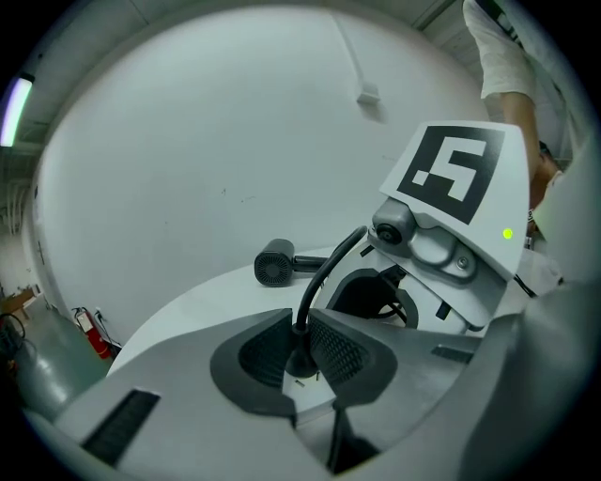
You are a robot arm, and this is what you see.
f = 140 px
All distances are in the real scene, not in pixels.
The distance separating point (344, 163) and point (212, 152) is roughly 43.0 centimetres.
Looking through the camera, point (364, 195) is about 46.3 centimetres away.
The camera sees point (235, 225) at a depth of 42.4 centimetres.
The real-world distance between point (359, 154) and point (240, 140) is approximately 39.6 centimetres.
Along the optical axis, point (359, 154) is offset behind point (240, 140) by 6.1 centimetres.
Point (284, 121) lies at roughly 37.7 centimetres from the camera.
